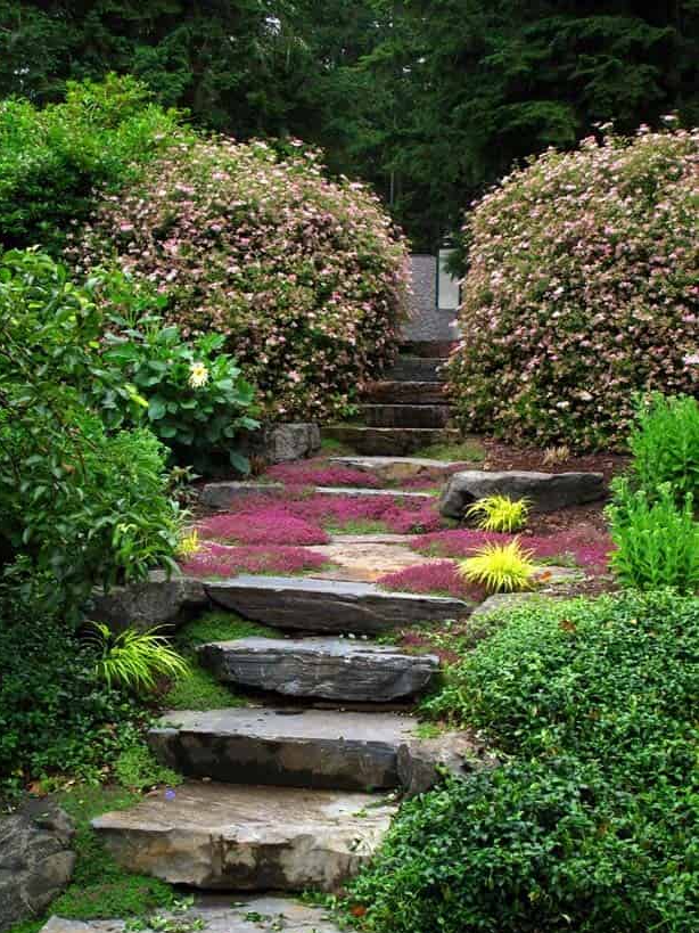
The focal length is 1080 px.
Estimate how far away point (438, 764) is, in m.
3.793
